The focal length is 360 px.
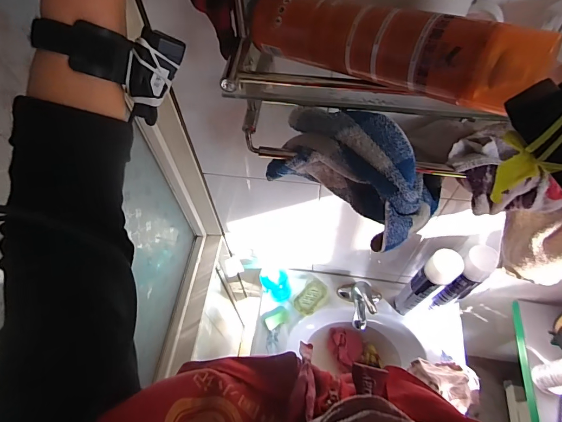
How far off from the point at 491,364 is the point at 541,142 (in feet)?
5.425

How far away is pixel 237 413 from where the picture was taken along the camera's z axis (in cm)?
25.0

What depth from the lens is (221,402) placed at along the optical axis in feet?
0.836

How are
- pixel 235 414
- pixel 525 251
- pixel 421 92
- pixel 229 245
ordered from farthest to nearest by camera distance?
pixel 229 245 > pixel 525 251 > pixel 421 92 > pixel 235 414

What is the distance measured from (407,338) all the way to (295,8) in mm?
914

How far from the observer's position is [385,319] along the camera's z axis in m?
1.035

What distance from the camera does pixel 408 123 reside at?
1.795 ft

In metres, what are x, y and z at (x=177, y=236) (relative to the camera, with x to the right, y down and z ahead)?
(-0.234, 0.057, 0.818)

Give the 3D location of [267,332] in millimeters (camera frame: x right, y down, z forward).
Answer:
(-37, 344, 1029)

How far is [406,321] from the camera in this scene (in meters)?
1.004

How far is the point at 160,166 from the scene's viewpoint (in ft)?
2.263

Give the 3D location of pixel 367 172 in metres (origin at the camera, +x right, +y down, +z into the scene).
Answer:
(0.104, -0.047, 0.441)

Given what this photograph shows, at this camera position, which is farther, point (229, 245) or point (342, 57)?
point (229, 245)

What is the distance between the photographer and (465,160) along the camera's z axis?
474mm

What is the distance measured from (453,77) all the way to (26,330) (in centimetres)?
36.8

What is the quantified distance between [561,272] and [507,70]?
44.6 cm

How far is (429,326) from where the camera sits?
39.34 inches

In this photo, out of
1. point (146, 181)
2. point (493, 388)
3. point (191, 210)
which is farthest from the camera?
point (493, 388)

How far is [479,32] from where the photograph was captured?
0.892 feet

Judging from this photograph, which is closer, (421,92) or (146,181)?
(421,92)

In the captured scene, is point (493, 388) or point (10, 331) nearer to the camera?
point (10, 331)

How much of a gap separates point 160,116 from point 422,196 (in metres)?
0.432

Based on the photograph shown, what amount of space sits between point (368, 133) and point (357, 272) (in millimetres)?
679
